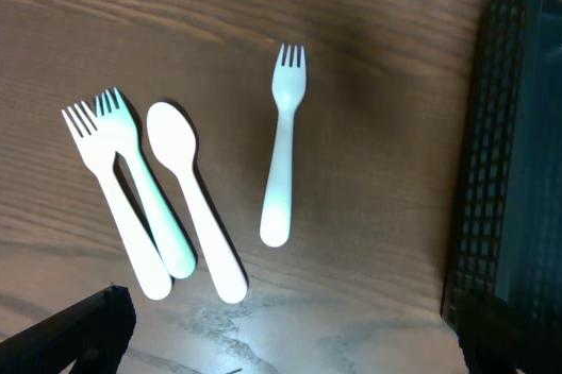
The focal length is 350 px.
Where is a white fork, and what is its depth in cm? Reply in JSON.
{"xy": [290, 75], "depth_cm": 26.8}
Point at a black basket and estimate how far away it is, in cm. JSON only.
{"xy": [538, 250], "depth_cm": 26.3}
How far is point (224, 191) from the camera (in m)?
0.268
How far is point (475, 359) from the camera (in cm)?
8.5
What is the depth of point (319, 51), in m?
0.281
